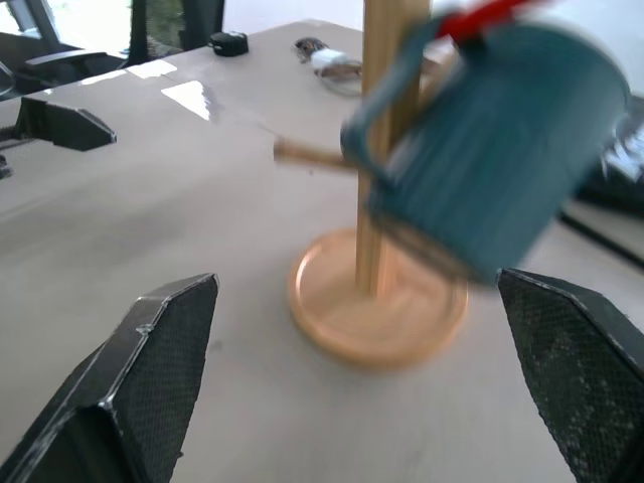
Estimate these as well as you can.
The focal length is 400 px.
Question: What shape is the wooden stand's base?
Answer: The base is a round, flat disc.

Question: Could you estimate how far the mug at (504, 152) is from the camera in centimetres? Format: JSON
Answer: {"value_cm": 14.6}

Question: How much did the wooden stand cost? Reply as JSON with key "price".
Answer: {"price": "can't tell from the photo"}

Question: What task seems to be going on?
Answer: Handling a mug at a wooden stand

Question: Could you tell me how far apart the mug at (504, 152) and the spot at pixel (429, 437) really are in centimetres? Format: JSON
Answer: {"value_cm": 14.9}

